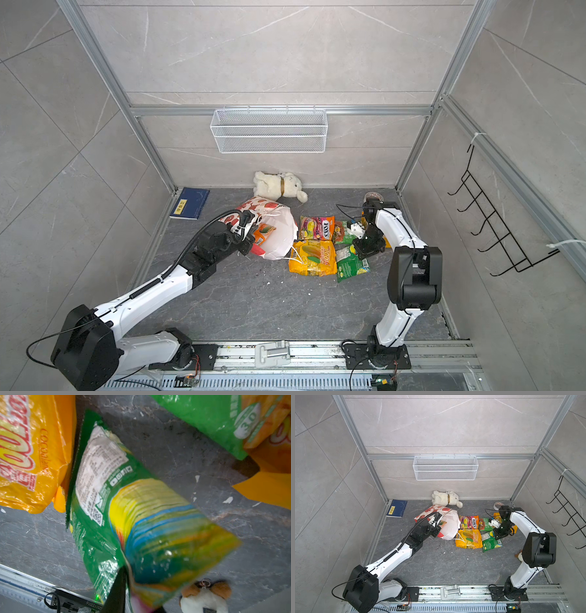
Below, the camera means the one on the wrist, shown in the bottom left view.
1. Depth of the point at (43, 502) from the viewer in centimeters? Leave out the unit.
12.0
2. Which is farther from the spot the photo was taken from, the point at (23, 603) or the point at (232, 507)?
point at (23, 603)
3. Which one is deeper in the image, the point at (127, 436) or the point at (94, 550)?
point at (127, 436)
4. What is the Euclidean distance between the point at (43, 502) and the point at (127, 436) in centimeters? Leave out the unit.
11.0
5. What's the spatial distance between the point at (141, 445) and the point at (232, 507) in centimeters? Leave out the unit.
12.9
6. How far away from the viewer does the point at (141, 445) sit in centimeters? Leave out the unit.
12.9
